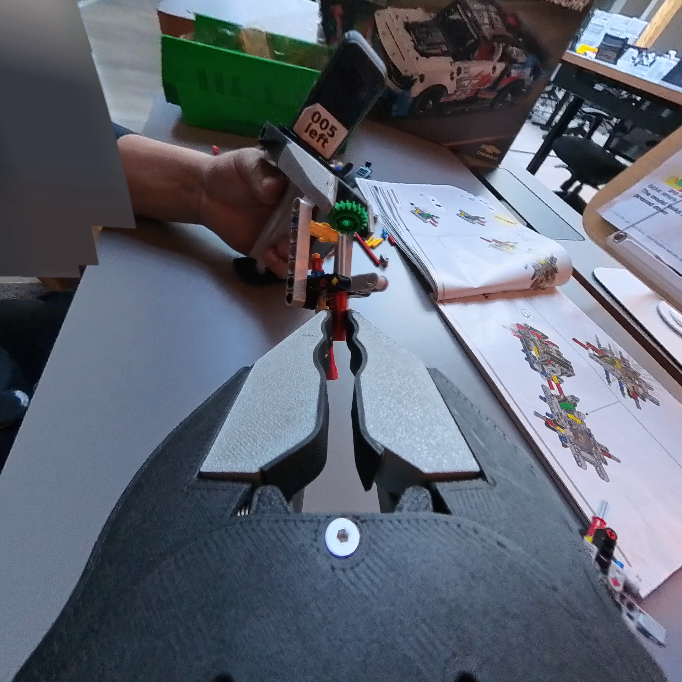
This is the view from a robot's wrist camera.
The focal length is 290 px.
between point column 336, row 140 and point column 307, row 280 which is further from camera point column 336, row 140
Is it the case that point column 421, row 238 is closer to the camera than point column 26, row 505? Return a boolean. false
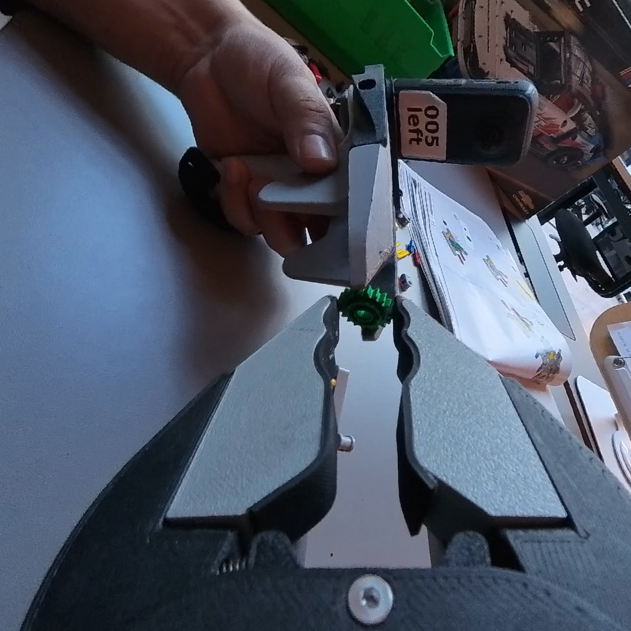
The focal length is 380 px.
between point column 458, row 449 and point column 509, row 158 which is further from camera point column 509, row 158
